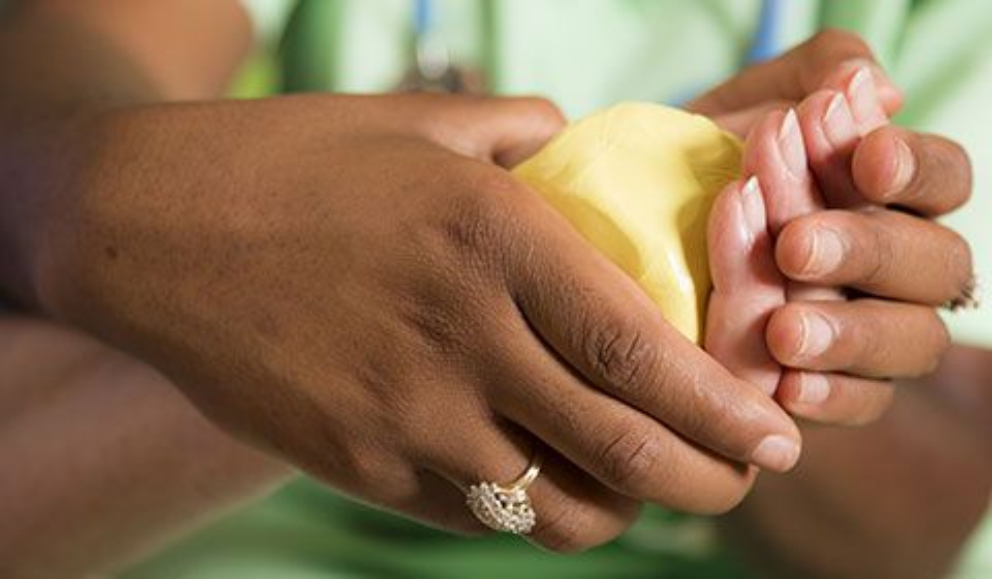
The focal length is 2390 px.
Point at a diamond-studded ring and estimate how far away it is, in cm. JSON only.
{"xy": [507, 501], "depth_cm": 52.9}
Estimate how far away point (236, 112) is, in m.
0.57
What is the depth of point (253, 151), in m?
0.56
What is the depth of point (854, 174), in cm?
50.5
